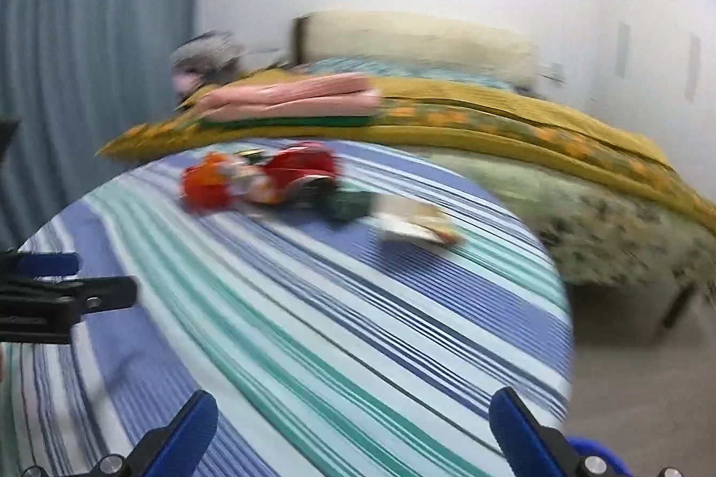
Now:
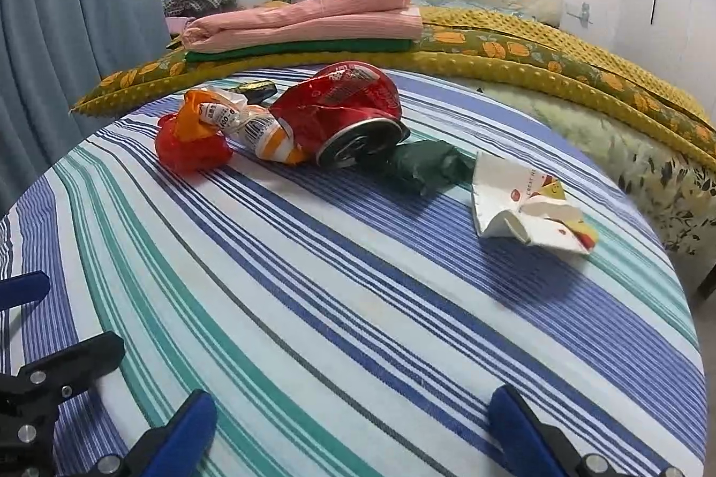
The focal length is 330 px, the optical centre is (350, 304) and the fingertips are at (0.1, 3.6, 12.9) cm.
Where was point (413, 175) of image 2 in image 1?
[338, 208]
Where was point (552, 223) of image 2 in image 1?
[420, 228]
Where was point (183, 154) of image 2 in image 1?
[200, 195]
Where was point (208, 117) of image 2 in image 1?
[218, 172]
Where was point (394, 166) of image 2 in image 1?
[331, 203]
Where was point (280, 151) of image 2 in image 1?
[265, 196]
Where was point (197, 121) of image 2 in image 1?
[210, 175]
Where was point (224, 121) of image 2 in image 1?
[229, 175]
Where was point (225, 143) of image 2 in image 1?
[228, 189]
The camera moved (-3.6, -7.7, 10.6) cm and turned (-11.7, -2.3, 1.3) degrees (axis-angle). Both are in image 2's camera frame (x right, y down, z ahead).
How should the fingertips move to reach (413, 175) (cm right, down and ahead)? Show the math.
In image 1: (338, 208)
Lens distortion: too large to triangulate
Depth by eye: about 16.6 cm
Right of the camera: about 3.4 cm
Down from the camera: about -7.0 cm
From the fingertips = (right, down, depth) - fingertips = (3.4, -7.0, 16.6) - (0.1, 3.6, 12.9) = (3.3, -10.6, 3.7) cm
Would closing now pinch that exact spot? no
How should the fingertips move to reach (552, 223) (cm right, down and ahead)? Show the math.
In image 1: (420, 228)
Lens distortion: too large to triangulate
Depth by eye: about 13.0 cm
Right of the camera: about 9.4 cm
Down from the camera: about -3.8 cm
From the fingertips = (right, down, depth) - fingertips = (9.4, -3.8, 13.0) - (0.1, 3.6, 12.9) = (9.3, -7.4, 0.1) cm
Would closing now pinch that exact spot? no
